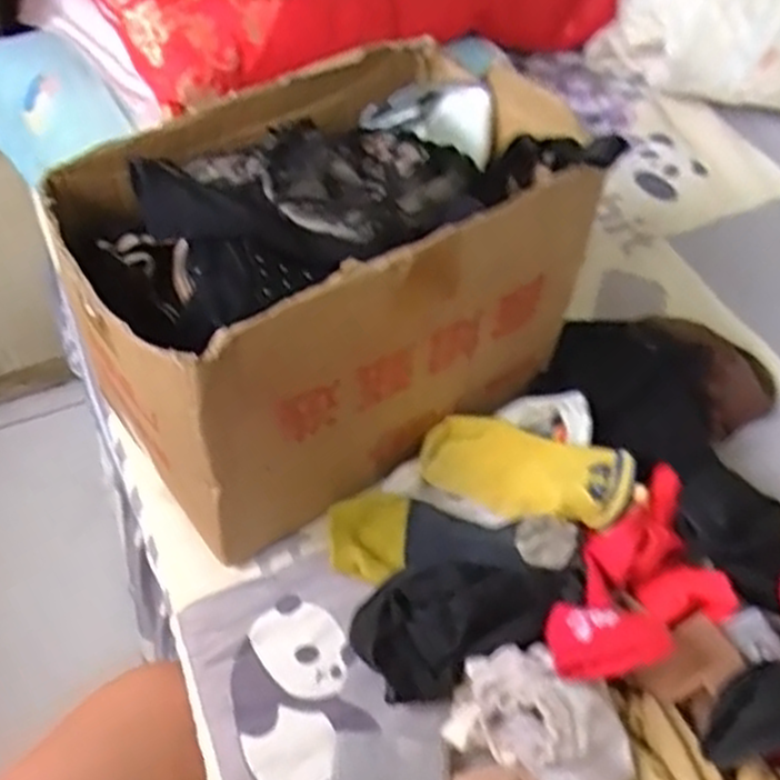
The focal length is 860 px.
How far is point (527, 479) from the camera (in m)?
0.562
